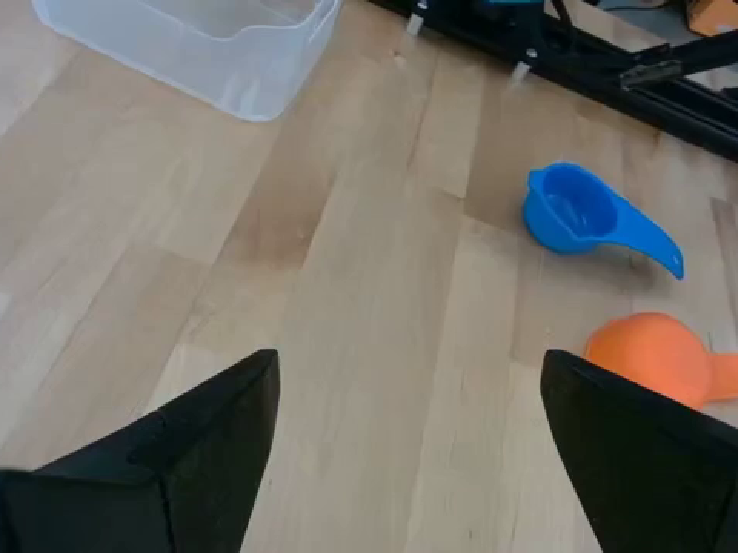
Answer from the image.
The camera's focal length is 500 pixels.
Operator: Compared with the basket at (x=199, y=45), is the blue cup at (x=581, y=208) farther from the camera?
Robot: yes
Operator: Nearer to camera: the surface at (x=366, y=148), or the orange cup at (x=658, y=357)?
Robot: the orange cup at (x=658, y=357)
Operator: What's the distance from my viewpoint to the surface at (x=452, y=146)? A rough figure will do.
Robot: approximately 0.39 m
